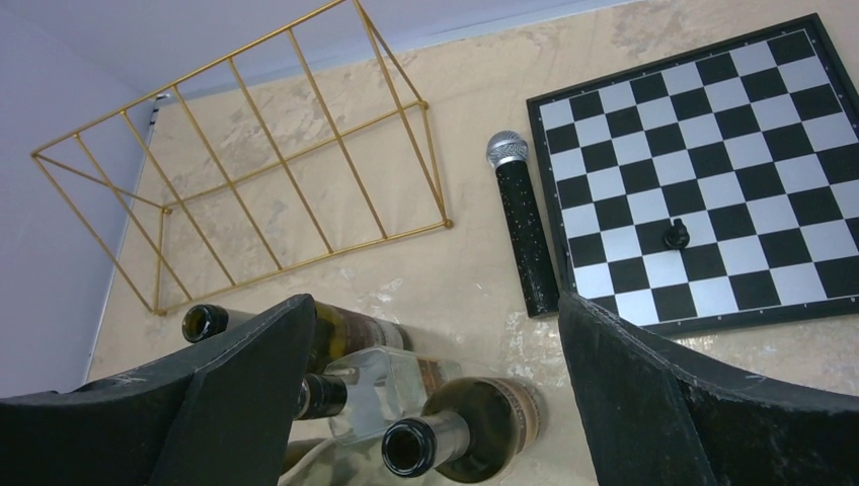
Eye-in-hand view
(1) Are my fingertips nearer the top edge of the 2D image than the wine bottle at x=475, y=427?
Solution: Yes.
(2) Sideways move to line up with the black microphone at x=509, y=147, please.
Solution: Roughly 8.7 centimetres right for the black microphone at x=509, y=147.
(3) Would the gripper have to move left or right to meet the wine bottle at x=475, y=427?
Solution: Looks like right.
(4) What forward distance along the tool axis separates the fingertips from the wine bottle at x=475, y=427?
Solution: Approximately 3.4 centimetres.
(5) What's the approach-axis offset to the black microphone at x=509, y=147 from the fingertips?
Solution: Roughly 36.5 centimetres.
